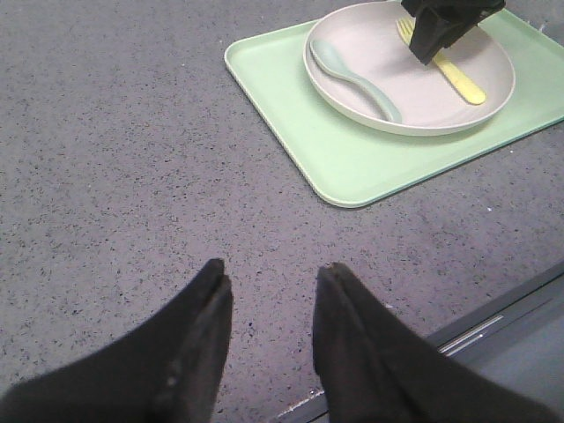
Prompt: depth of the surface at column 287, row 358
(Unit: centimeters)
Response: 29.9

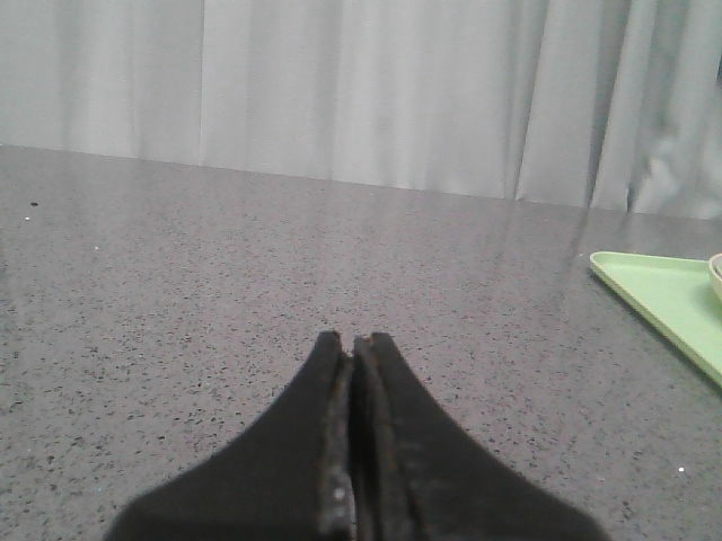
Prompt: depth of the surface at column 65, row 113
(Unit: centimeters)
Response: 74.0

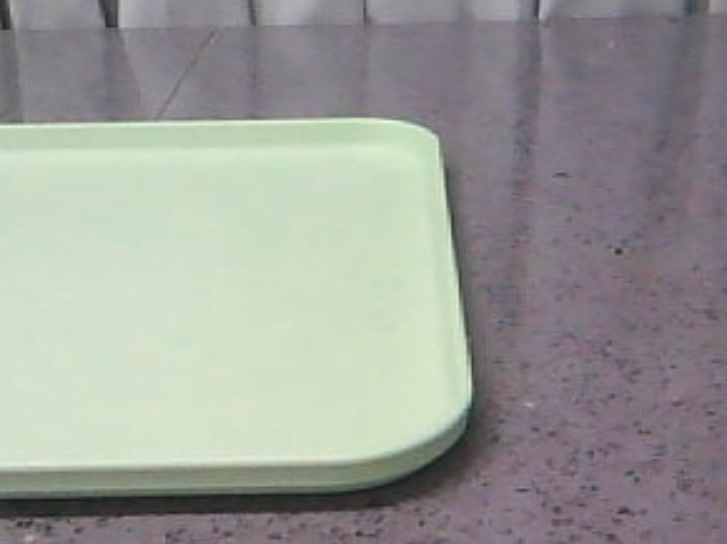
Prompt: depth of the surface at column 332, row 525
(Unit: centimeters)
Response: 27.3

